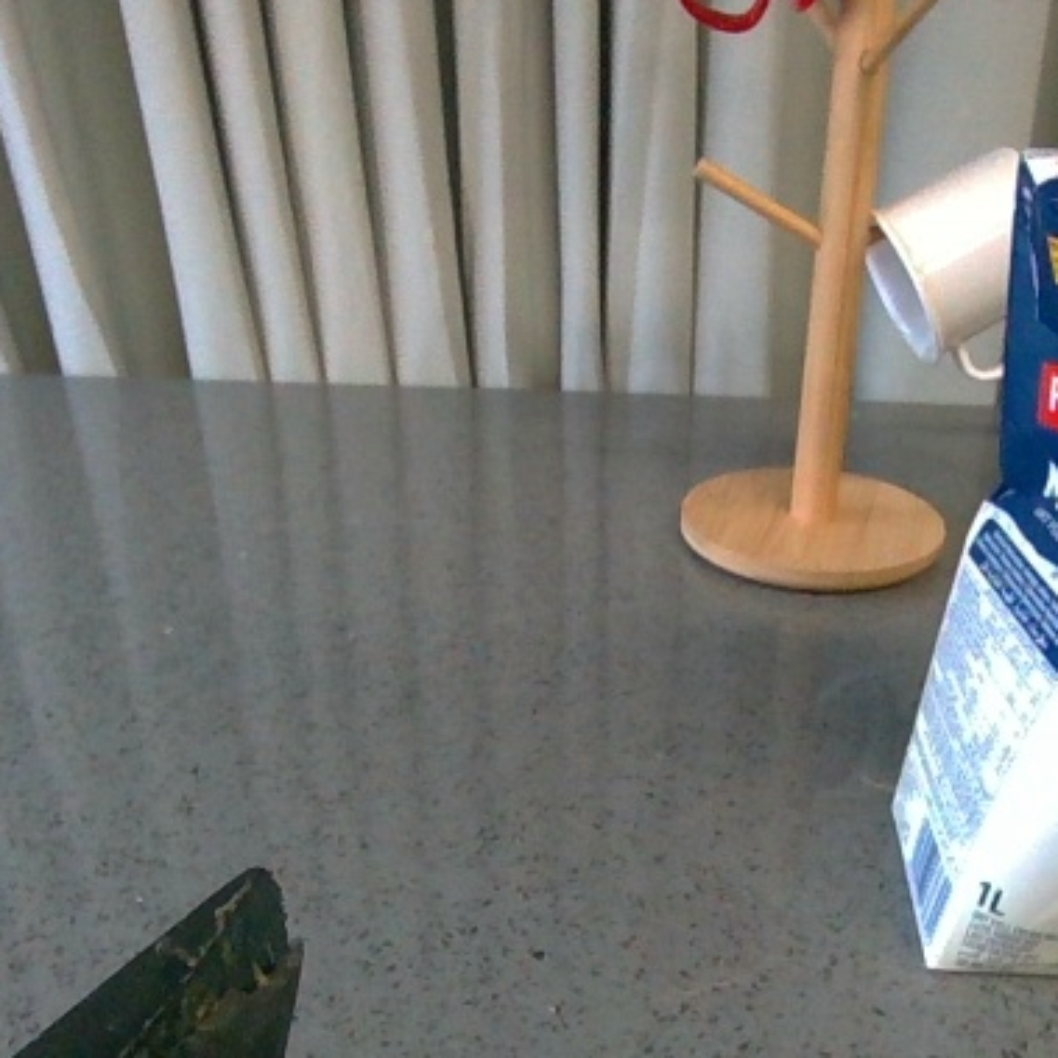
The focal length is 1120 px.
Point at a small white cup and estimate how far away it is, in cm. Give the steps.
Pixel: (942, 258)
Endpoints: (930, 360), (945, 176)
Span in pixels = √((945 - 930)² + (360 - 176)²) = 185 px
Actual span ≈ 7.5 cm
Depth = focal length × actual span / span in pixels = 1120 × 7.5 / 185 = 45.4 cm
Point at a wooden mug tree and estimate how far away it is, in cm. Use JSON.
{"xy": [810, 529], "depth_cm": 52.6}
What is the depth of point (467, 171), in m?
0.678
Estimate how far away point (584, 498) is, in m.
0.588
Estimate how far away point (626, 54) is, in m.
0.636
